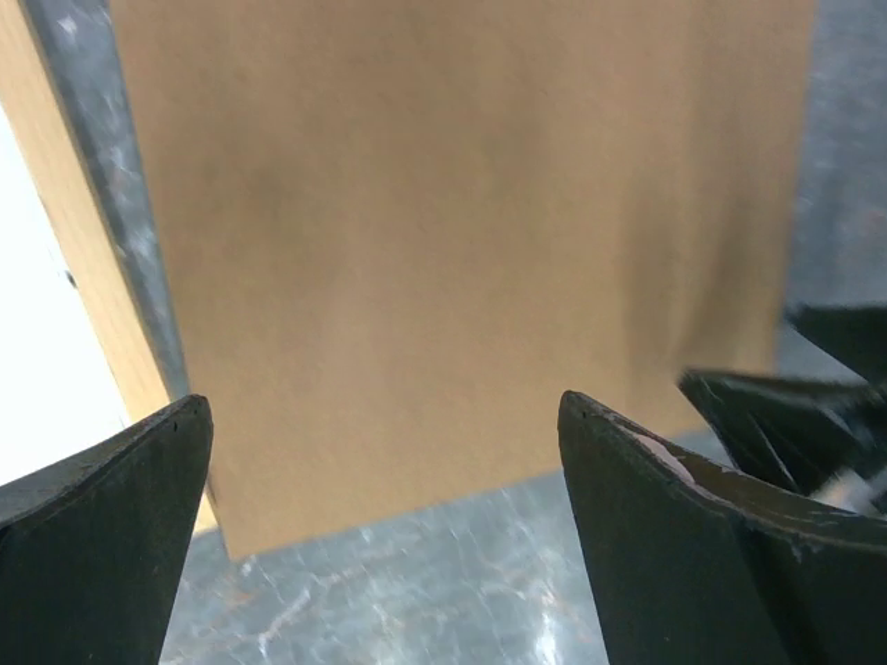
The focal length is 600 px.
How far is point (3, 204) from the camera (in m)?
0.201
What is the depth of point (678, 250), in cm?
29.4
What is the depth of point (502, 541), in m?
0.311
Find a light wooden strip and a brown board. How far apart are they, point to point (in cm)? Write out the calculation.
Light wooden strip: pixel (118, 331), depth ~ 22.3 cm
Brown board: pixel (473, 183), depth ~ 25.1 cm
Offset across the image ~ 15.0 cm
Depth offset = 25.1 - 22.3 = 2.8 cm
Total distance = sqrt(offset across the image**2 + depth offset**2) = sqrt(15.0**2 + 2.8**2) = 15.3 cm
